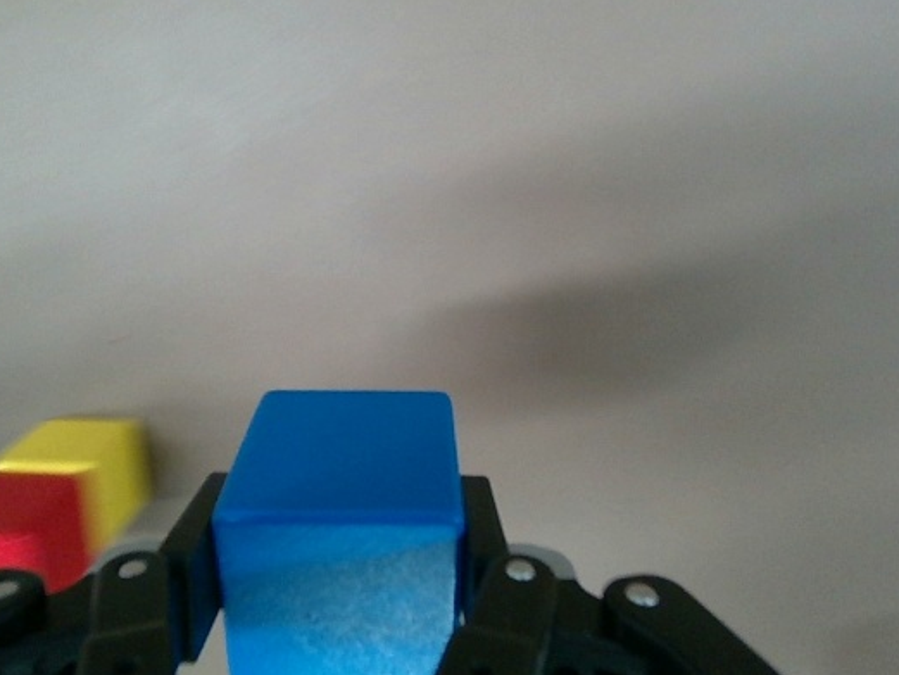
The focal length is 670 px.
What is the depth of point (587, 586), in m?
0.353
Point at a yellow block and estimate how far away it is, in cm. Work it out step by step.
Location: (99, 449)
Edges: (36, 428), (141, 504)
Apparent size = √((141 − 36)² + (504 − 428)²) = 130 px
Real size ≈ 6.7 cm
Depth = focal length × real size / apparent size = 670 × 6.7 / 130 = 34.5 cm
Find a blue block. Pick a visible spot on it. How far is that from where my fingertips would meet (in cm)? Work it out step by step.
Where the fingertips would meet: pixel (352, 513), depth ≈ 16.4 cm
Blue block: pixel (340, 513), depth ≈ 13.0 cm
Ahead = object depth − fingertip depth = 13.0 − 16.4 = -3.4 cm
Right of the fingertips ≈ 0.0 cm
Down from the fingertips ≈ -1.2 cm
Straight-line distance = √(ahead² + right² + down²) = √((-3.4)² + 0.0² + (-1.2)²) = 3.6 cm
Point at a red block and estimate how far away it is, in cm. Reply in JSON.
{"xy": [18, 522], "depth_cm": 27.2}
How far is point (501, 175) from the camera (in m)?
0.308
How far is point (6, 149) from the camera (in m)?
0.324
